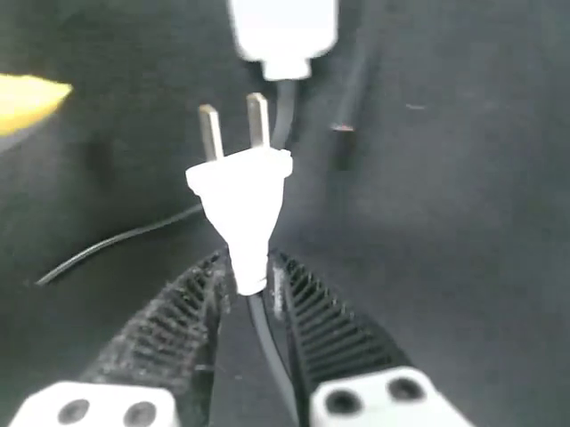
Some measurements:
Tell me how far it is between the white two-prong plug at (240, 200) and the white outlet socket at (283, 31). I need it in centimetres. 5.9 centimetres
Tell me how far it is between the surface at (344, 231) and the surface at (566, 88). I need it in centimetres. 10.0 centimetres
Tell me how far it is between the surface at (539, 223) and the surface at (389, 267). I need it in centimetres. 6.2 centimetres
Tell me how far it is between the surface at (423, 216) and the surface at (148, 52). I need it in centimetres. 12.2 centimetres
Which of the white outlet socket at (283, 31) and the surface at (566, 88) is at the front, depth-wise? the white outlet socket at (283, 31)
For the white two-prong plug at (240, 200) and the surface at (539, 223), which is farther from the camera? the surface at (539, 223)
